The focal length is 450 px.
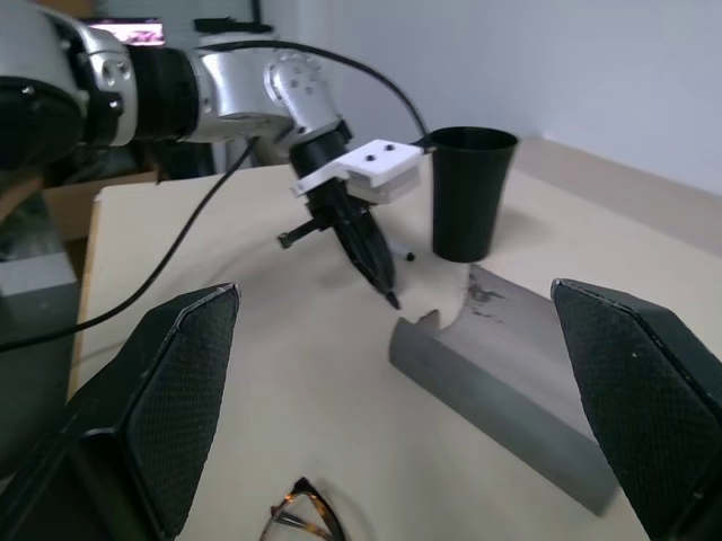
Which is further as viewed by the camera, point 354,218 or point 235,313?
point 354,218

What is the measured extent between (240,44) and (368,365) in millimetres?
238

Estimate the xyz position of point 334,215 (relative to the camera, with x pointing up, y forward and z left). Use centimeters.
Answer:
(4.0, 33.3, 1.6)

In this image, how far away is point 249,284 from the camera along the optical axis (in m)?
0.404

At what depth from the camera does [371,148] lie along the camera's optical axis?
1.033 feet

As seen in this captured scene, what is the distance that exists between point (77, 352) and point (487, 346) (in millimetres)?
309

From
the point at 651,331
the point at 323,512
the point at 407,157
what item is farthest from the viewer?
the point at 407,157

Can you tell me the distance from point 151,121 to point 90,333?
184 millimetres

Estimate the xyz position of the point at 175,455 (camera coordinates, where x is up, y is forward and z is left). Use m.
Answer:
(-0.028, 0.066, 0.027)

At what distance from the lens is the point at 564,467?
23.8 centimetres

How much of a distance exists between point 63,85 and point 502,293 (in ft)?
1.051

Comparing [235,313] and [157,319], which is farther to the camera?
[235,313]

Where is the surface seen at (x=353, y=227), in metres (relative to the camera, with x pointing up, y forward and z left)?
(0.032, 0.331, 0.001)

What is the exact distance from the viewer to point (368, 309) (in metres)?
0.374

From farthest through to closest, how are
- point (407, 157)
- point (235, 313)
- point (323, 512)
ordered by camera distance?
point (407, 157)
point (323, 512)
point (235, 313)

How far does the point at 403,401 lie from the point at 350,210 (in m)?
0.140

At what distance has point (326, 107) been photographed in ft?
1.087

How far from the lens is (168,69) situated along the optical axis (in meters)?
0.270

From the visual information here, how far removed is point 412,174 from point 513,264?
19.3cm

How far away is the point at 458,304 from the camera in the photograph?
1.250 ft

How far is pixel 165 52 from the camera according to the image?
273 millimetres

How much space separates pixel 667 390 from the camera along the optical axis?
0.064 meters

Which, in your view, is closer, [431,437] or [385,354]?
[431,437]
